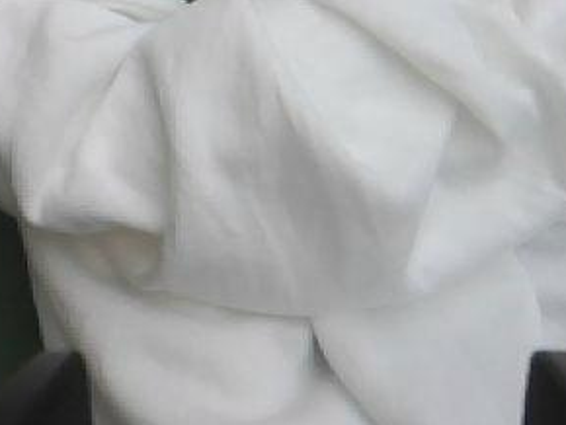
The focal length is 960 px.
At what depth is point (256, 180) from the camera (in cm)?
21.6

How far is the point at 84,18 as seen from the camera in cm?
22.7

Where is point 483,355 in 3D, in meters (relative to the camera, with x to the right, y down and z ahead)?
(0.050, 0.036, 0.241)

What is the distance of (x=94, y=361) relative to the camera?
0.727ft

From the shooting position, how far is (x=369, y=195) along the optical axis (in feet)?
0.699

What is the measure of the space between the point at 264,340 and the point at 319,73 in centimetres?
6.4

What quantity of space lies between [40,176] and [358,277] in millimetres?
76

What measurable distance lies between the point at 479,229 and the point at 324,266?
0.043 meters

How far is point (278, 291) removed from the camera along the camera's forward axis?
227 mm

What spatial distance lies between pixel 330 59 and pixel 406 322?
0.067 meters

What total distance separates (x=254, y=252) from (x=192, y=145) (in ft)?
0.096

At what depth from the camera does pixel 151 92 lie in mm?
218

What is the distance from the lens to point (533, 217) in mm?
245

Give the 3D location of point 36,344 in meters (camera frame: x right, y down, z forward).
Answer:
(-0.064, 0.034, 0.255)

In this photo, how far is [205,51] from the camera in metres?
0.215

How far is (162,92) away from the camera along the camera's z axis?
21.4 centimetres

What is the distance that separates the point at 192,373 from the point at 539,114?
107mm

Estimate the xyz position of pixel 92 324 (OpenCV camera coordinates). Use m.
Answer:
(-0.044, 0.026, 0.224)
